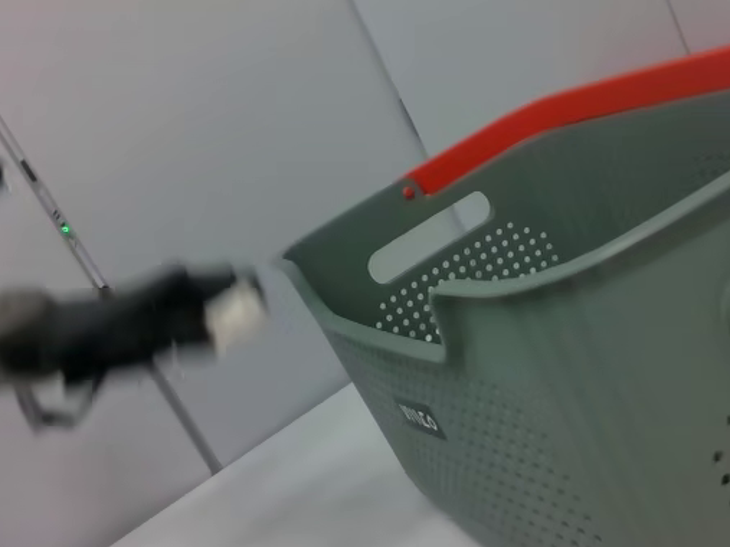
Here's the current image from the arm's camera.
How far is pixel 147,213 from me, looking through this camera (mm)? Approx. 845 millimeters
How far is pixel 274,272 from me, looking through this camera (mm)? Approx. 895 millimeters
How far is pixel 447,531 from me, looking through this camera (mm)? Approx. 573 millimeters
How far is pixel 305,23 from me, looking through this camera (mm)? Approx. 887 millimeters
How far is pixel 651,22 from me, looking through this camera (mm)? Approx. 611 millimeters
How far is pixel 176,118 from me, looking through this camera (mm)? Approx. 848 millimeters
